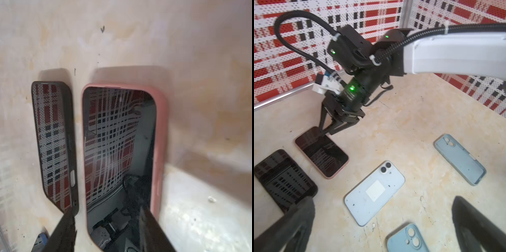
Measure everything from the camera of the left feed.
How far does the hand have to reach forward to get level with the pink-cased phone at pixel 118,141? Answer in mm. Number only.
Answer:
46
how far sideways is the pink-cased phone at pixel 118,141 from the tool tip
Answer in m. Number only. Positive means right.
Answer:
0.012
